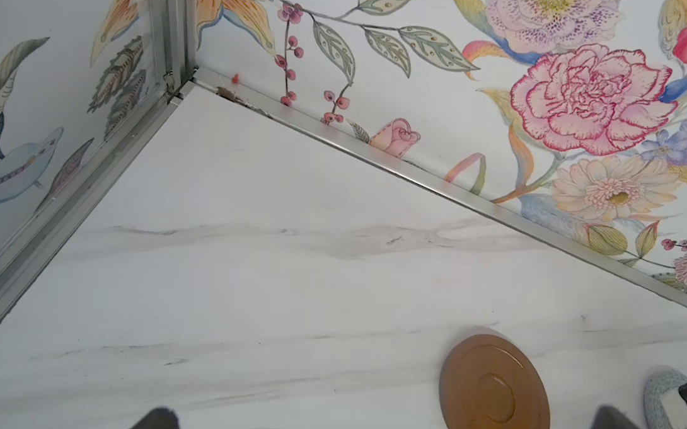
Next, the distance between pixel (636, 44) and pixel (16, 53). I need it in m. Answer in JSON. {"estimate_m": 0.520}
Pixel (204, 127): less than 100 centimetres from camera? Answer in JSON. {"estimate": true}
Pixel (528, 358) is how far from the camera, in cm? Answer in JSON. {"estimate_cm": 42.8}
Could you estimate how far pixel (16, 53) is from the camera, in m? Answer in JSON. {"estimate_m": 0.338}
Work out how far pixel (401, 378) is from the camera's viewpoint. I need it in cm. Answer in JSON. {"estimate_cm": 38.7}
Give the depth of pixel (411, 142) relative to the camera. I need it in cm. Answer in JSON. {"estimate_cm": 52.7}
